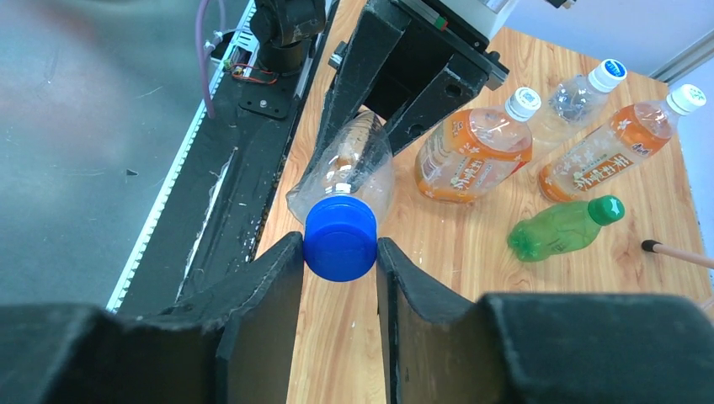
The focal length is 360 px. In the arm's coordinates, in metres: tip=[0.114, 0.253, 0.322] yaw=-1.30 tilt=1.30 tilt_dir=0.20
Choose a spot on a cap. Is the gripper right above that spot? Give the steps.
Cap: pixel (340, 222)
Where the gripper would land: (338, 243)
Gap right in the image: about -0.002 m
Gap up in the image: about 0.004 m
Image right, in the arm's axes = (cos(yaw), sin(yaw)) = (cos(-1.30), sin(-1.30)) = (0.267, -0.964)
Image up, in the arm's axes = (-sin(yaw), cos(yaw)) = (0.964, 0.267)
Move = gap right * image right + gap up * image up = -0.002 * (0.267, -0.964) + 0.004 * (0.964, 0.267) = (0.003, 0.003) m
Target = tip + move = (0.114, 0.253) + (0.003, 0.003) = (0.117, 0.256) m
Distance to move = sqrt(0.003^2 + 0.003^2) = 0.004 m
Lined up (within 0.02 m)? 0.004 < 0.02, so yes
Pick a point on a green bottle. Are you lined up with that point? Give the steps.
Green bottle: pixel (563, 227)
Where the gripper would land: (338, 243)
Gap right in the image: about 0.314 m
Gap up in the image: about 0.100 m
Image right, in the arm's axes = (cos(yaw), sin(yaw)) = (cos(-1.30), sin(-1.30)) = (0.267, -0.964)
Image up, in the arm's axes = (-sin(yaw), cos(yaw)) = (0.964, 0.267)
Move = gap right * image right + gap up * image up = 0.314 * (0.267, -0.964) + 0.100 * (0.964, 0.267) = (0.180, -0.276) m
Target = tip + move = (0.114, 0.253) + (0.180, -0.276) = (0.294, -0.023) m
Distance to move = sqrt(0.180^2 + (-0.276)^2) = 0.330 m
Lined up (within 0.02 m)? 0.330 >= 0.02, so no
